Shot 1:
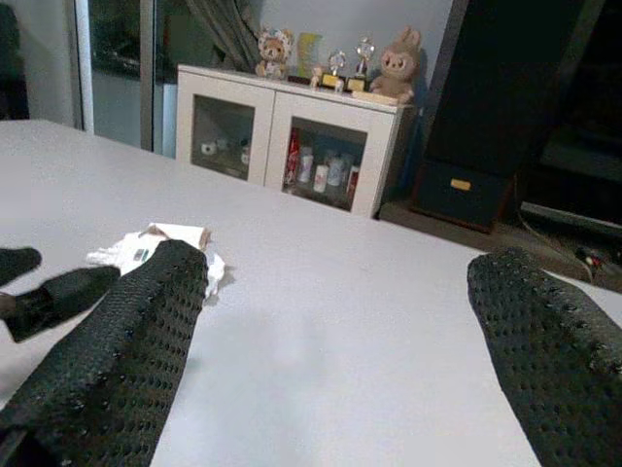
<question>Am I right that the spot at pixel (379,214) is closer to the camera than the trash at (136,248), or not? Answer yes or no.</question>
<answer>No</answer>
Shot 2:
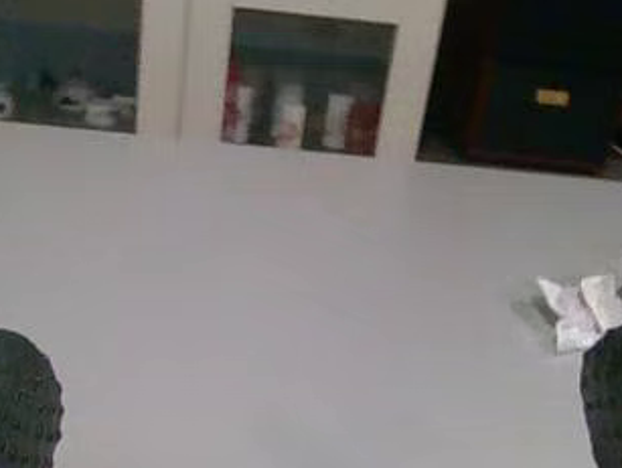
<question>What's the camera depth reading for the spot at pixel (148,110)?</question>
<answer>Around 122.8 centimeters</answer>
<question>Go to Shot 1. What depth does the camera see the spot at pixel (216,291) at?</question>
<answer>Around 41.6 centimeters</answer>
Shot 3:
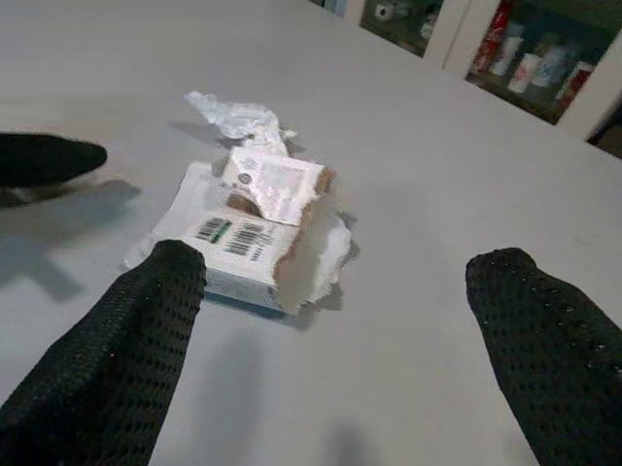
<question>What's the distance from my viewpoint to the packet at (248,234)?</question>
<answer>Around 21.9 centimeters</answer>
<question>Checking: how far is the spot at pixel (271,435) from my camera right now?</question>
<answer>Around 16.1 centimeters</answer>
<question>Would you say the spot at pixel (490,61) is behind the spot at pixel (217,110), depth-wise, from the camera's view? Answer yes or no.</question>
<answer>Yes</answer>
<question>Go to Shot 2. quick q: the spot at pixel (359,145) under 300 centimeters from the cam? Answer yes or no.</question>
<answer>Yes</answer>
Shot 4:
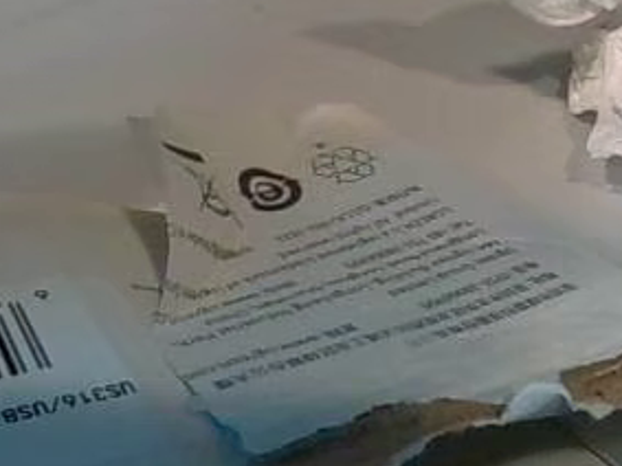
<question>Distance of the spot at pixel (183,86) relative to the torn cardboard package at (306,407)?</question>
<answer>Around 11.6 centimeters</answer>
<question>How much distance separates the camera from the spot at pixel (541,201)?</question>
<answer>Around 14.0 centimeters</answer>
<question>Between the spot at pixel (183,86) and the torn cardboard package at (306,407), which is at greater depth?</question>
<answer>The spot at pixel (183,86)</answer>
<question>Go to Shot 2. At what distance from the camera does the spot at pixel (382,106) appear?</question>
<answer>Around 128.6 centimeters</answer>
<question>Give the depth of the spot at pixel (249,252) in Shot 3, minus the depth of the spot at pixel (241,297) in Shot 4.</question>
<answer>10.0 centimeters</answer>
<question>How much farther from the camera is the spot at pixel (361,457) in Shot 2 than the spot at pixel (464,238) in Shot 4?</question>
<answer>21.1 centimeters</answer>
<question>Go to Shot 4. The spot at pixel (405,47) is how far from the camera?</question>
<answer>Around 19.0 centimeters</answer>
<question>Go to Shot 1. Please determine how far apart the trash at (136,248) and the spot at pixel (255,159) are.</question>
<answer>Around 87.7 centimeters</answer>
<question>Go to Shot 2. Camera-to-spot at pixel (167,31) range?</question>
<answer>Around 119.3 centimeters</answer>
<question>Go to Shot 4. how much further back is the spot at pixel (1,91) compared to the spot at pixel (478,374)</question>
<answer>Around 10.6 centimeters</answer>
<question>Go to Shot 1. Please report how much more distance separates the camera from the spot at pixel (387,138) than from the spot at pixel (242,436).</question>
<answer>Around 83.5 centimeters</answer>
